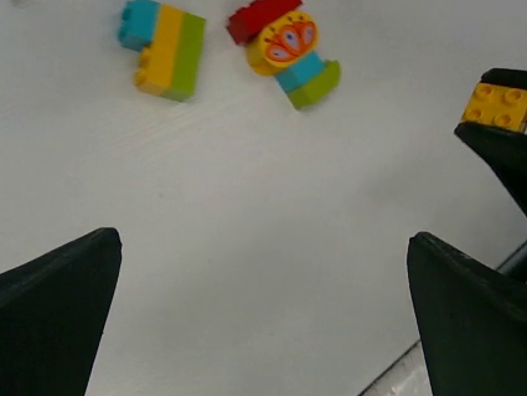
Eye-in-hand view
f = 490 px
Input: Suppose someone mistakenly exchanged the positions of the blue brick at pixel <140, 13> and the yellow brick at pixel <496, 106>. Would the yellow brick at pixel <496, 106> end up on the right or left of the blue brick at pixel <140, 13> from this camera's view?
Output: Left.
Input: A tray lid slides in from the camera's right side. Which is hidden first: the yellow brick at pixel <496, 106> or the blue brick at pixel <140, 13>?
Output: The yellow brick.
